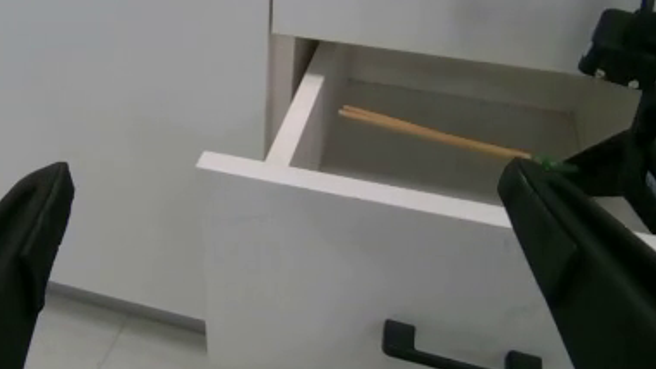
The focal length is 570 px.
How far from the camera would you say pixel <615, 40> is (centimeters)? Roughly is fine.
Somewhere near 35cm.
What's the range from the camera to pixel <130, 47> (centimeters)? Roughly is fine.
I'd say 51cm.
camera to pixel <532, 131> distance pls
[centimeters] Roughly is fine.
69cm or so.
